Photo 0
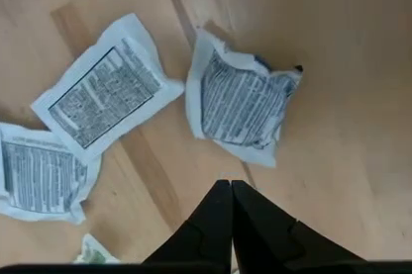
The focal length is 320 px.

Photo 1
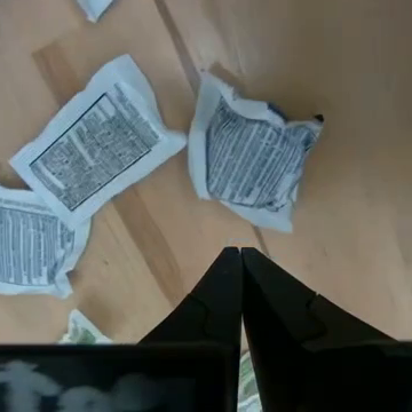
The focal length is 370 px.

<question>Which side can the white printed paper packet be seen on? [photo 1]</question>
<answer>left</answer>
